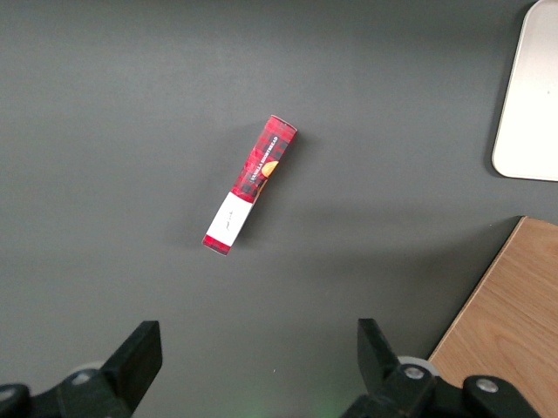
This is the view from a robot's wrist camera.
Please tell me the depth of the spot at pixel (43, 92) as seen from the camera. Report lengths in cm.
I'd estimate 51.4 centimetres.

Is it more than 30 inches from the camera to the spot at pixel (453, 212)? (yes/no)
no

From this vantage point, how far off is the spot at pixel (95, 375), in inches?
Close to 3.9 inches.

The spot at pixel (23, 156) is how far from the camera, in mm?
That's 538 millimetres.

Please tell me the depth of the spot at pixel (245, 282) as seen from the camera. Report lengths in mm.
That's 597 millimetres.

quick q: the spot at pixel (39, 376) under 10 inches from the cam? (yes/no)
no

